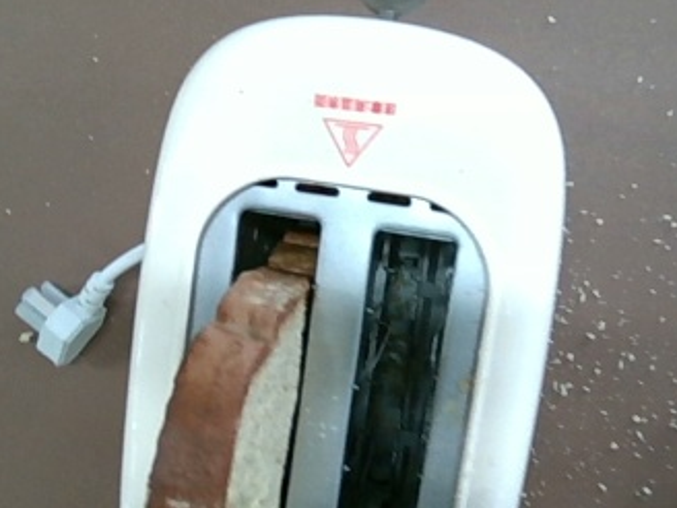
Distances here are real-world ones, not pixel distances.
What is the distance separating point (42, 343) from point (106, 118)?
0.12 metres

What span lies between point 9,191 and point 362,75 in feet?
0.85

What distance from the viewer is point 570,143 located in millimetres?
382

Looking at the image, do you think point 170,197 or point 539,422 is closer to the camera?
point 170,197

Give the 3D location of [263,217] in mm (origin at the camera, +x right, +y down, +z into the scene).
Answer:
(-24, -11, 259)

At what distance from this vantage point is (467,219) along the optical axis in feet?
0.76

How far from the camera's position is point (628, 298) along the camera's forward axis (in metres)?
0.38

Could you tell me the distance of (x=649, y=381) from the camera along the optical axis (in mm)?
386

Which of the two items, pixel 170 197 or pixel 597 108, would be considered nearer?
pixel 170 197

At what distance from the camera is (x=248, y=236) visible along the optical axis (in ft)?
0.84

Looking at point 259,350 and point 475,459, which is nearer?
point 259,350

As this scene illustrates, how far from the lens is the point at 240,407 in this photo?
0.18 metres

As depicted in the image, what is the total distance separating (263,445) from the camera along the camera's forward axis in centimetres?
21.5

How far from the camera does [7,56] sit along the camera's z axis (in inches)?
16.41

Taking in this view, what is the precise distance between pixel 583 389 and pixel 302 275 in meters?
0.20

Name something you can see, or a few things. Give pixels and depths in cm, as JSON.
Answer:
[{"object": "toaster", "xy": [510, 188], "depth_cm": 23.1}]

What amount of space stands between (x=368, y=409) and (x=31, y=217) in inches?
9.59

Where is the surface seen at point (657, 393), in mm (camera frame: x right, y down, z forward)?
(159, 69, 386)
